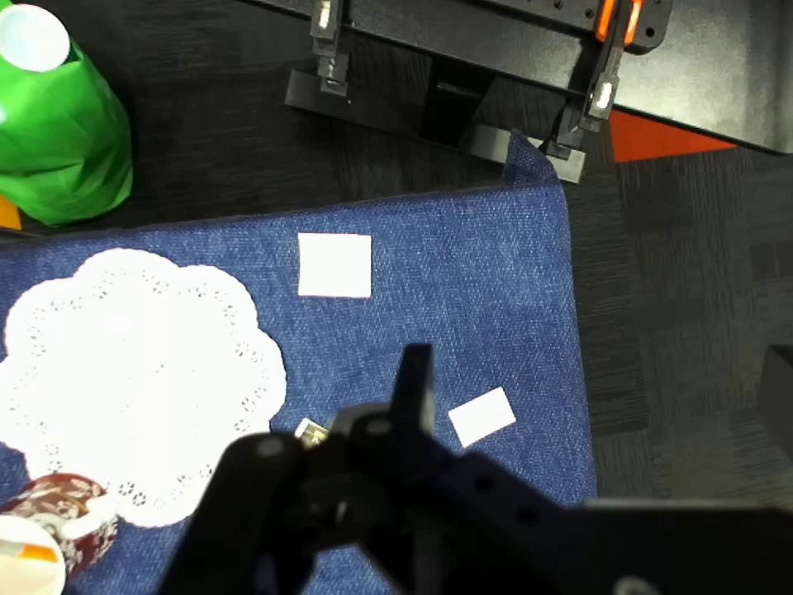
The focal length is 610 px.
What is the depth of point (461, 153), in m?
1.276
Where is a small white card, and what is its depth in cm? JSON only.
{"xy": [482, 416], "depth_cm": 58.8}
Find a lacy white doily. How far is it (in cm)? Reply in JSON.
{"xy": [132, 387], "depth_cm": 53.9}
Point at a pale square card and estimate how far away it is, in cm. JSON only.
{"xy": [334, 266], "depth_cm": 55.7}
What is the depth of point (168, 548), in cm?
55.5
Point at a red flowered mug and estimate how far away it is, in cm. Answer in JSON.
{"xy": [46, 513], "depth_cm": 47.8}
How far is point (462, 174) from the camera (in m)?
1.292
